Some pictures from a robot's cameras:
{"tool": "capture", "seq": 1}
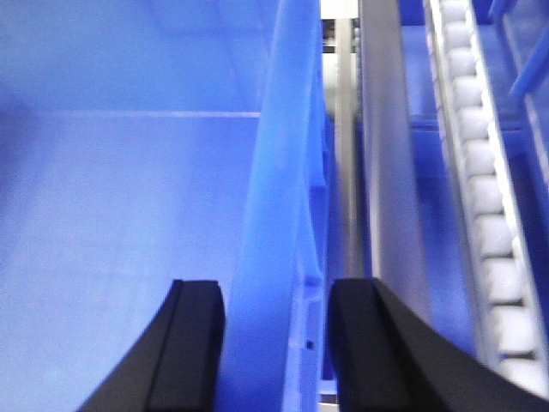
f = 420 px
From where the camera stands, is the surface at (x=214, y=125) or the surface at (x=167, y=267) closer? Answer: The surface at (x=167, y=267).
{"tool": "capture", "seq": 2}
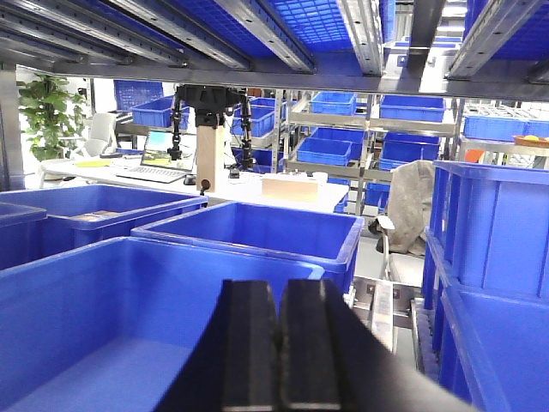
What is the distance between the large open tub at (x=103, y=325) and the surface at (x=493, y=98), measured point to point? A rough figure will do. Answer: 0.80 m.
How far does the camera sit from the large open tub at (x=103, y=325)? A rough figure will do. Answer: 0.62 m.
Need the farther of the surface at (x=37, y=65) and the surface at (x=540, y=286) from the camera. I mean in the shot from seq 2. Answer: The surface at (x=37, y=65).
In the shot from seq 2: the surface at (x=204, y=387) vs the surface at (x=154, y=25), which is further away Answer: The surface at (x=154, y=25).
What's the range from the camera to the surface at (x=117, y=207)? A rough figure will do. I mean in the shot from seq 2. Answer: 1.15 m.
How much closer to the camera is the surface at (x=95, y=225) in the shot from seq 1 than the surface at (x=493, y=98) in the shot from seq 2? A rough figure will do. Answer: 0.52 m.
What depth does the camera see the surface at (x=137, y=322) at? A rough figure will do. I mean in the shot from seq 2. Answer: 0.67 m.
